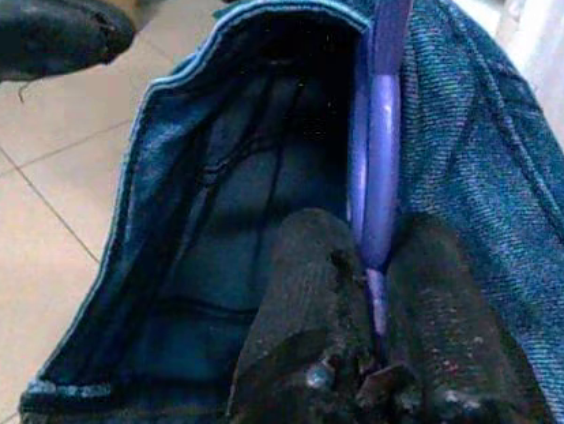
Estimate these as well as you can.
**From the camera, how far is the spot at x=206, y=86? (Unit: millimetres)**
~117mm.

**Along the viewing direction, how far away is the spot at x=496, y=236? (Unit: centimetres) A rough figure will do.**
~10cm.

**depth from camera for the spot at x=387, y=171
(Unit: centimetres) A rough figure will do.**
~9cm.

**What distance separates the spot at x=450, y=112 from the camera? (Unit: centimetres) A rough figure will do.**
~10cm.

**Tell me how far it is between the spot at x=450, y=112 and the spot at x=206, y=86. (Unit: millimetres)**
~51mm.

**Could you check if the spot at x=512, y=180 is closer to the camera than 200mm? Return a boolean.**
True

